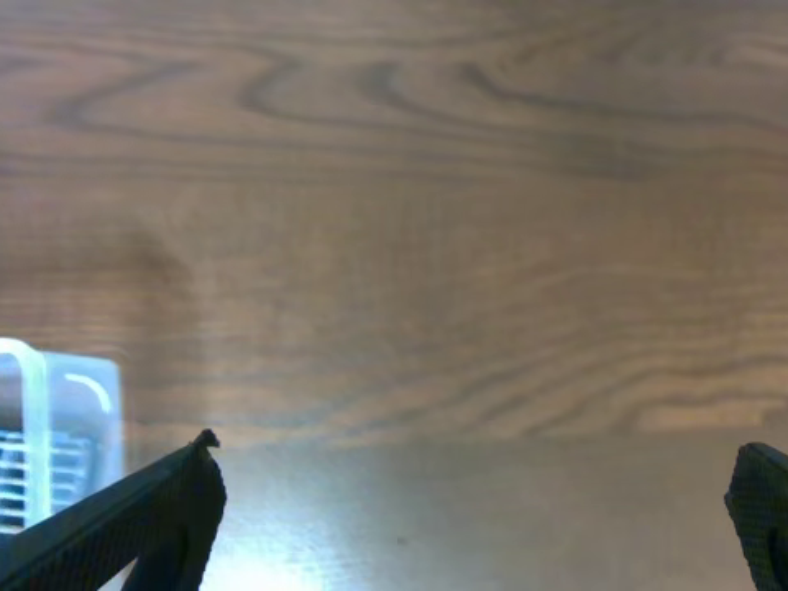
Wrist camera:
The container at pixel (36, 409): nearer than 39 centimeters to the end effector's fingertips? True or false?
True.

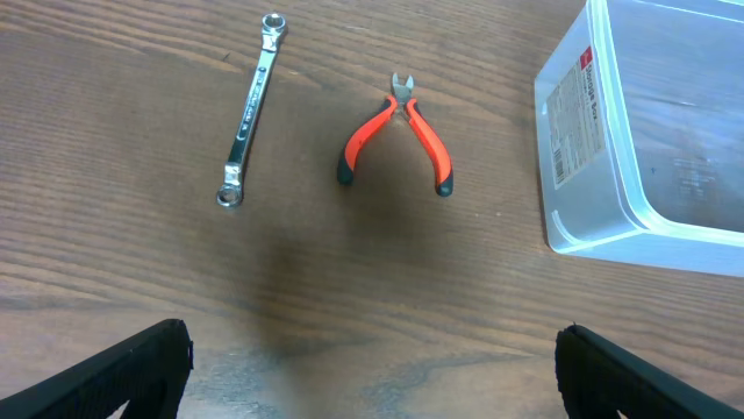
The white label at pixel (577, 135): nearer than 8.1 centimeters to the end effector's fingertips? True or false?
False.

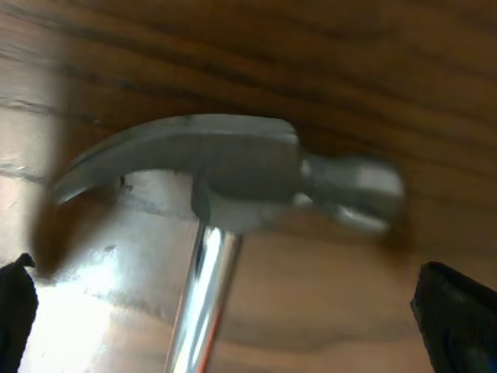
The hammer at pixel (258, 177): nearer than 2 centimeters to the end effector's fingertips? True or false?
False.

